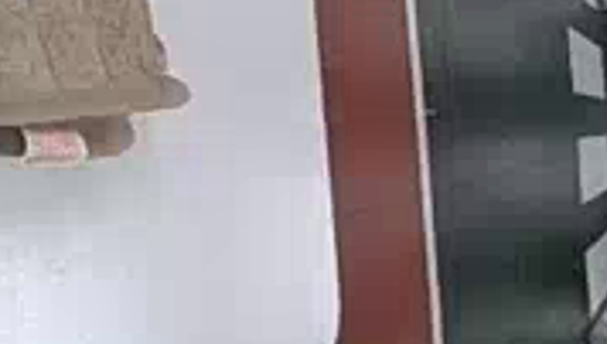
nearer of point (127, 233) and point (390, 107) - Point (127, 233)
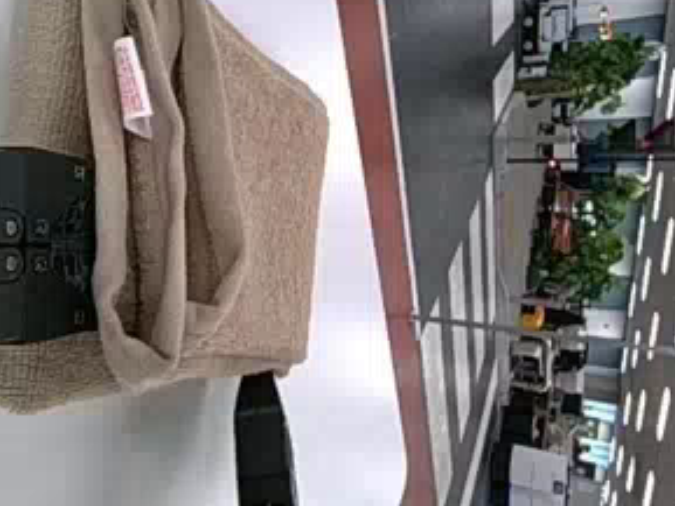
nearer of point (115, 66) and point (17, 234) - Point (17, 234)
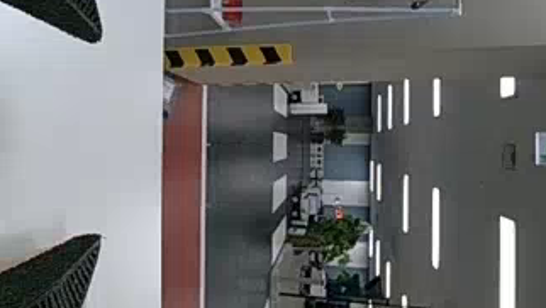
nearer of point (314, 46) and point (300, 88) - Point (314, 46)
